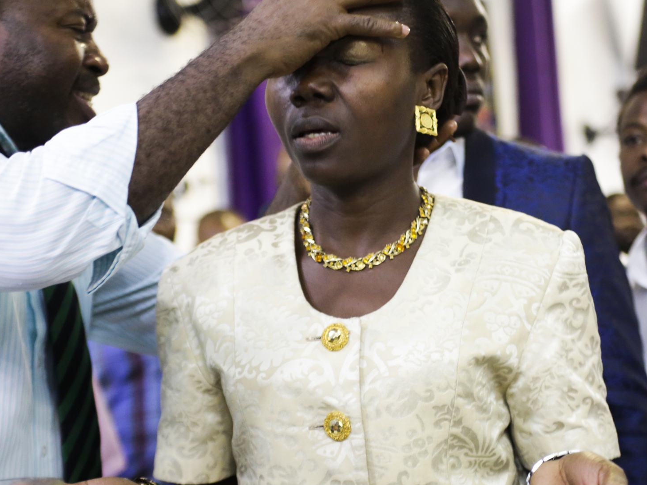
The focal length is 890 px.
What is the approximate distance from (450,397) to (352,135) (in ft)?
1.27

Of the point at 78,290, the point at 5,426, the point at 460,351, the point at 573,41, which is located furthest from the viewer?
the point at 573,41

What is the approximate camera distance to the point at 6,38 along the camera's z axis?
5.19 feet

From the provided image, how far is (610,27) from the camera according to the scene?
26.5 feet

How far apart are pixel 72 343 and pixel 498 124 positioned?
19.4 ft

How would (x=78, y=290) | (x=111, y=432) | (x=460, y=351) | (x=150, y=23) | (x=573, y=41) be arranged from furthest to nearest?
(x=573, y=41), (x=150, y=23), (x=111, y=432), (x=78, y=290), (x=460, y=351)

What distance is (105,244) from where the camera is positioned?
126 cm

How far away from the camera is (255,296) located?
1.32m

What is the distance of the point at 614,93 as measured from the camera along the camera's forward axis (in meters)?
8.02

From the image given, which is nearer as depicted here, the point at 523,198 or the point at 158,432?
the point at 158,432

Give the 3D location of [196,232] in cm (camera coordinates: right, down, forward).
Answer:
(-65, -5, 465)

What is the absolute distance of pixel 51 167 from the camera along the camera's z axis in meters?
1.25

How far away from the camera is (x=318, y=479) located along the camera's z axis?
1220 mm

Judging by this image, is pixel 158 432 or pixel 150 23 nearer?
pixel 158 432

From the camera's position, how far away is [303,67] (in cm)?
129

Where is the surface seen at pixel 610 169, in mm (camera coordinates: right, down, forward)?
(2529, -646, 7759)

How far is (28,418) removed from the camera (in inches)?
58.6

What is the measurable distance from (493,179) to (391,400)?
771 mm

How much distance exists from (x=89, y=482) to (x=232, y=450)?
8.6 inches

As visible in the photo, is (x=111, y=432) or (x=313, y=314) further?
(x=111, y=432)

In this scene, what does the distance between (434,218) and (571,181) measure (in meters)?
0.53

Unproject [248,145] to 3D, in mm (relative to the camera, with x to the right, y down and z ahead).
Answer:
(-423, -551, 5136)

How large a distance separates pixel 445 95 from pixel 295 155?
281 mm
